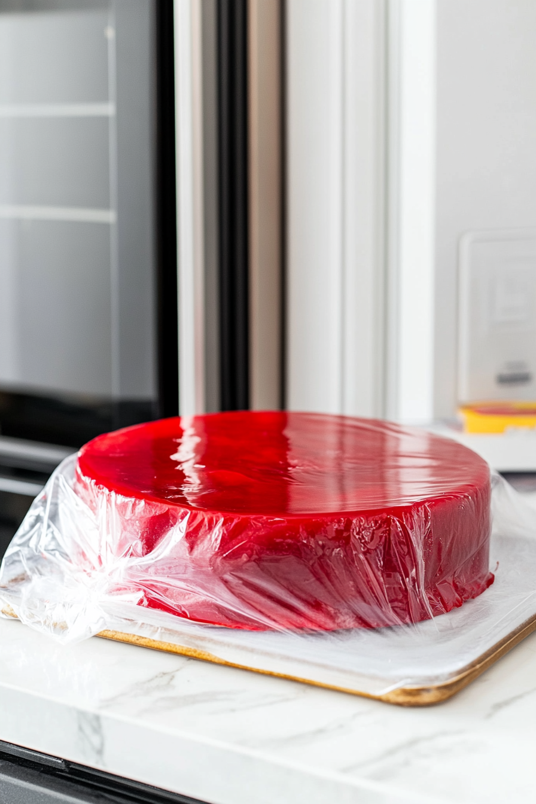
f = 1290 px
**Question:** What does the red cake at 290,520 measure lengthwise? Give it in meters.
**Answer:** Roughly 0.225 m.

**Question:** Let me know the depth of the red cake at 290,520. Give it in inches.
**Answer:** Roughly 27.0 in.

